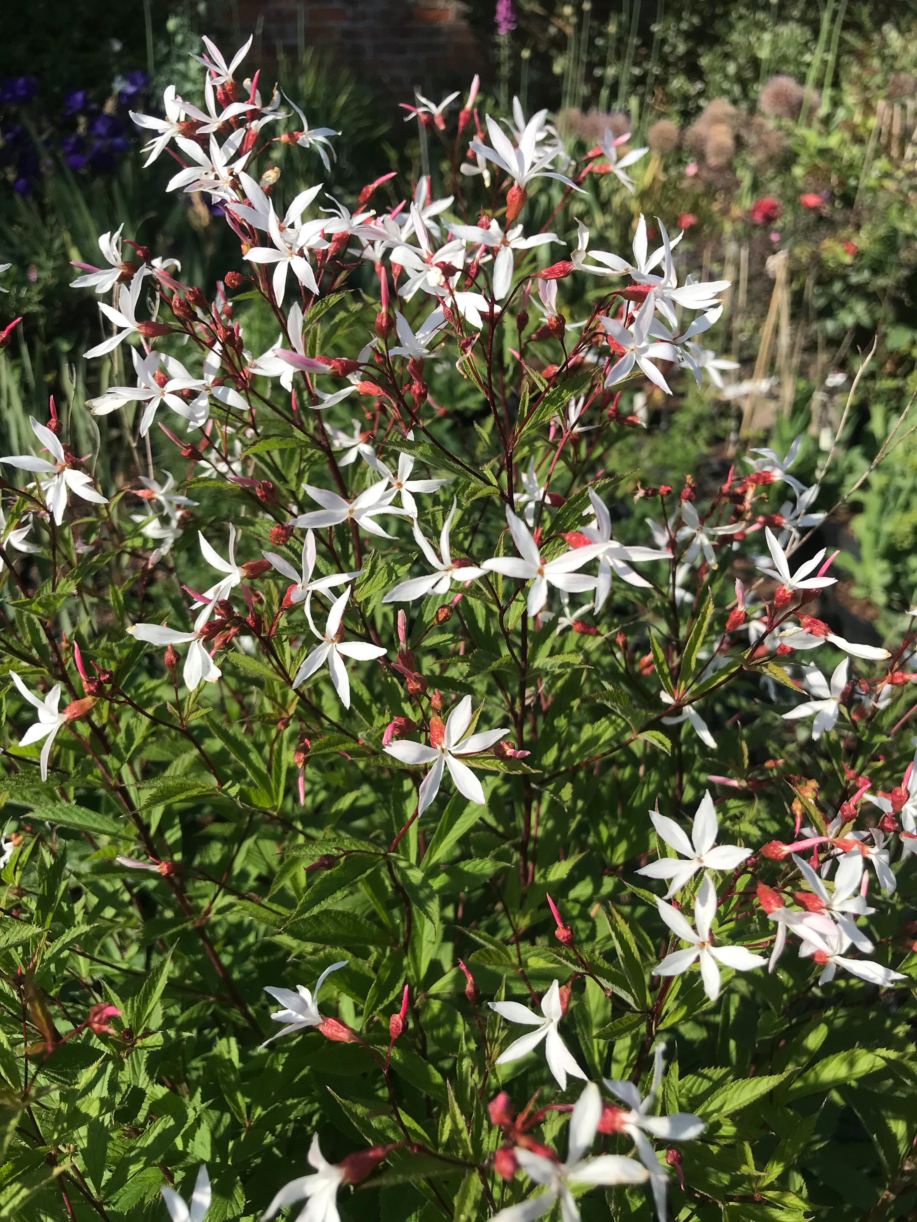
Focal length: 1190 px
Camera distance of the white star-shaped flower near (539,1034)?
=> 330 mm
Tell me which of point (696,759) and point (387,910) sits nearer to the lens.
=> point (387,910)
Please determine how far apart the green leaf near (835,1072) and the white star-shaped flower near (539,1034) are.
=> 134 mm
